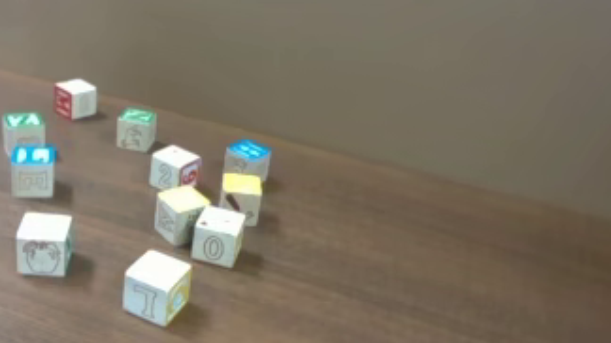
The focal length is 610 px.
<question>The spot at (x=34, y=80) vs the spot at (x=176, y=244), which is nearer the lens?</question>
<answer>The spot at (x=176, y=244)</answer>
<question>distance from camera to the spot at (x=264, y=87) in m?</question>
<answer>0.63 meters</answer>
<question>For this image, determine the depth of the spot at (x=304, y=4). In m, please.</question>
<answer>0.59 meters</answer>
<question>Tell me the distance between the spot at (x=304, y=4) and the spot at (x=264, y=87). In m, please.</question>
<answer>0.10 meters</answer>
<question>Let me know the depth of the spot at (x=315, y=59). In m, please.</question>
<answer>0.61 meters</answer>
<question>Distance, the spot at (x=80, y=104) to the spot at (x=176, y=244) in m?</question>
<answer>0.23 meters</answer>
<question>Any idea how far the spot at (x=34, y=80) is from the spot at (x=315, y=59) in m?</question>
<answer>0.32 meters</answer>
